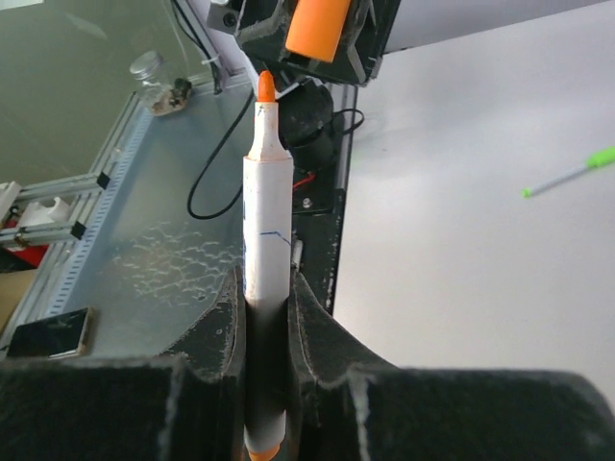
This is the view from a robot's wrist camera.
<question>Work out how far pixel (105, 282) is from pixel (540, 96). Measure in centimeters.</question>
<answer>70.1 centimeters.</answer>
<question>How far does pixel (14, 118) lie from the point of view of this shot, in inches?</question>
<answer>57.5 inches.</answer>
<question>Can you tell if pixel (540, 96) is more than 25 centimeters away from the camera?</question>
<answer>Yes.</answer>
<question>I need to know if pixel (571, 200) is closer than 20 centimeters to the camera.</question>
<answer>No.</answer>
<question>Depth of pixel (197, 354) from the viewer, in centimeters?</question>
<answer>7.7 centimeters.</answer>
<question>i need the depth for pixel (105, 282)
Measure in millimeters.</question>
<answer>659 millimeters.</answer>
